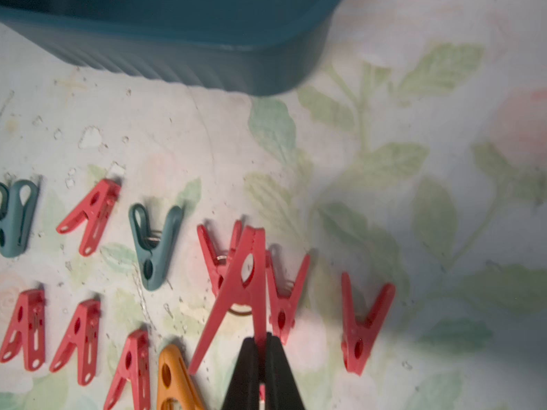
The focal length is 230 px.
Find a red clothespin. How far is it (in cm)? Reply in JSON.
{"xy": [92, 210], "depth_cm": 17.4}
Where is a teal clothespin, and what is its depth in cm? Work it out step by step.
Location: (11, 215)
Endpoints: (10, 188), (13, 257)
Apparent span = sqrt((13 - 10)^2 + (257 - 188)^2) = 69 px
True span ≈ 5.1 cm
Distance = focal length * true span / apparent span = 230 * 5.1 / 69 = 17.0 cm
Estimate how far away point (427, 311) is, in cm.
14.8
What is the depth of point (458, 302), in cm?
14.6
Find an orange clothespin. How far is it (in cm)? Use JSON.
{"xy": [175, 384], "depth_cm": 15.4}
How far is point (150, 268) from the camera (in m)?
0.169
